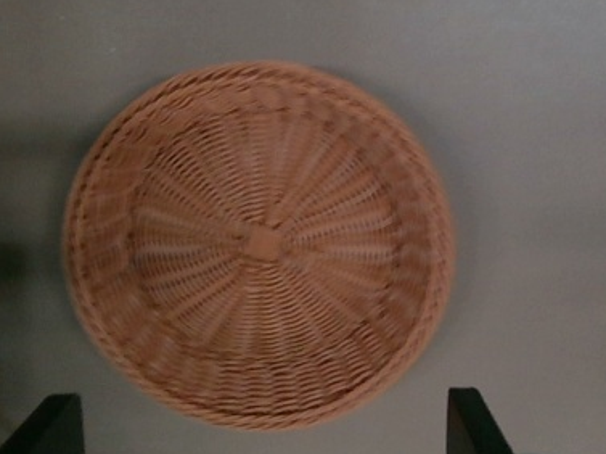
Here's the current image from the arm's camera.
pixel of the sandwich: no sandwich in this image
camera depth of the surface at (45, 260): 54.3 centimetres
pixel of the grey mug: grey mug not found
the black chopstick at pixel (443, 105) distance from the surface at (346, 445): not in view
